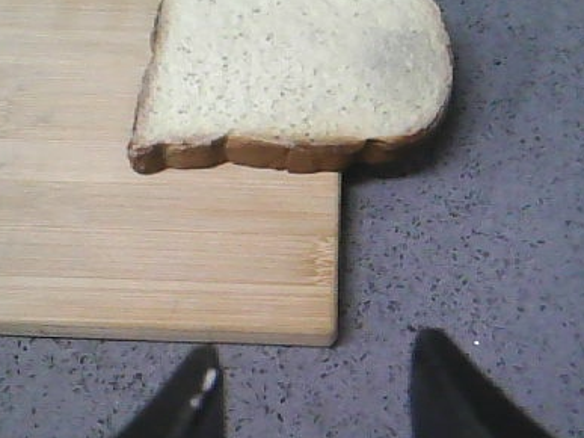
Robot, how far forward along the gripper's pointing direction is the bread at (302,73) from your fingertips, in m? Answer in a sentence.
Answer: The fingertips would come level with the bread at (302,73) after a forward move of 0.232 meters.
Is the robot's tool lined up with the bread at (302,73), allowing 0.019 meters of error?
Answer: Yes.
